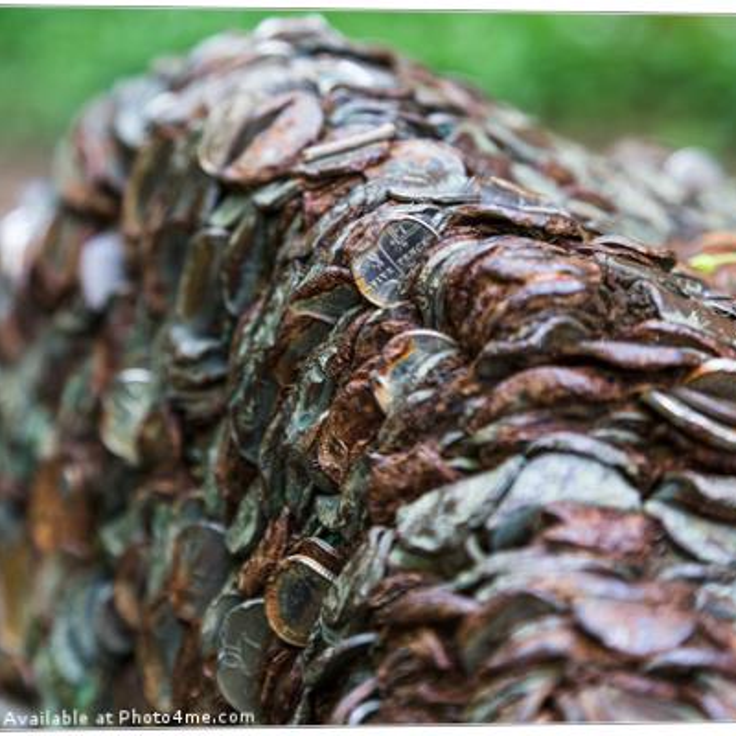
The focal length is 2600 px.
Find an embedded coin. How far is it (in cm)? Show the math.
Position in the image: (243, 654)
Endpoints: (238, 709), (249, 600)
Size in the image = √((249 - 238)² + (709 - 600)²) = 110 px
Physical size ≈ 2.5 cm
Distance from the camera = focal length × physical size / size in the image = 2600 × 2.5 / 110 = 59.1 cm
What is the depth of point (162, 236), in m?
0.70
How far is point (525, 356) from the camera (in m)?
0.52
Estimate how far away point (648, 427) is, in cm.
52.3
